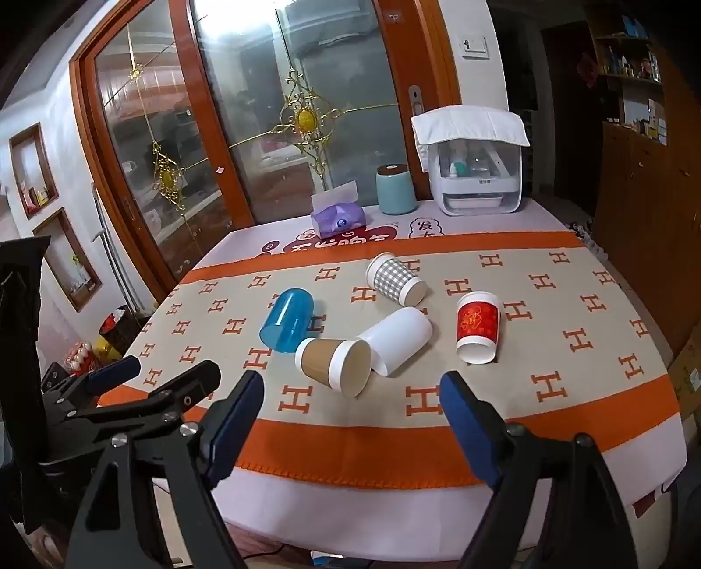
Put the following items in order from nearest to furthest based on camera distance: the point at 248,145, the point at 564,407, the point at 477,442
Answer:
the point at 477,442, the point at 564,407, the point at 248,145

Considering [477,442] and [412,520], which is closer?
[477,442]

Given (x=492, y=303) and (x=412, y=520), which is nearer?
(x=412, y=520)

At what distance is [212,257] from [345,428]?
0.76 metres

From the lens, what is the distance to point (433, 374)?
1.108 ft

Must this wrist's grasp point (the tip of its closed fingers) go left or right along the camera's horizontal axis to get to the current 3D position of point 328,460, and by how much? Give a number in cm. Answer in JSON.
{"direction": "left", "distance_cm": 2.8}

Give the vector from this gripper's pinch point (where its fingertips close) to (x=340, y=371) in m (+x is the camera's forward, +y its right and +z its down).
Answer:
(0.172, -0.014, 0.045)

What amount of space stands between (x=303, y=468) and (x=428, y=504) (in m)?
0.15

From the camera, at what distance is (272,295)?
0.56 meters

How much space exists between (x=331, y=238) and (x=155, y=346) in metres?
0.53

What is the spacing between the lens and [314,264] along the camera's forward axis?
623mm

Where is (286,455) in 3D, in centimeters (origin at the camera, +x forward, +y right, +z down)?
(28.6, -8.0, 19.1)

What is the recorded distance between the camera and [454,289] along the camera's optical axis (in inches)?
17.93

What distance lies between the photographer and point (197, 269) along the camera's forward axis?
771mm

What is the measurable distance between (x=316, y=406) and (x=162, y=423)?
27.0 centimetres

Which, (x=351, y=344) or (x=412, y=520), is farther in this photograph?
(x=351, y=344)

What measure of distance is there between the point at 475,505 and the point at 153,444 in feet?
0.94

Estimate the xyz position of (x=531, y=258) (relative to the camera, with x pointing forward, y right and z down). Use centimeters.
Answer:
(47.2, 38.3, -9.2)

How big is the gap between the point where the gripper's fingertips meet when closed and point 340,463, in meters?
0.20

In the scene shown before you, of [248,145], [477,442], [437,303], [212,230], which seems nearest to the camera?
[477,442]

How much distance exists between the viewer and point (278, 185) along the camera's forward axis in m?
0.88

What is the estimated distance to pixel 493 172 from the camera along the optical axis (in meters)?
0.58

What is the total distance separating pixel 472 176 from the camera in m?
0.59

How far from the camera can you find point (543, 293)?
39.4cm

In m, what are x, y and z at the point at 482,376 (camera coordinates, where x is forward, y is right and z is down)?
(0.314, 0.173, 0.099)

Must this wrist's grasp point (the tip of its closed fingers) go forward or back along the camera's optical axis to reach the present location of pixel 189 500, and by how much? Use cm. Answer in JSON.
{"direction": "back", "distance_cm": 8.3}

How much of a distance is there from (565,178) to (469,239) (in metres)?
2.88
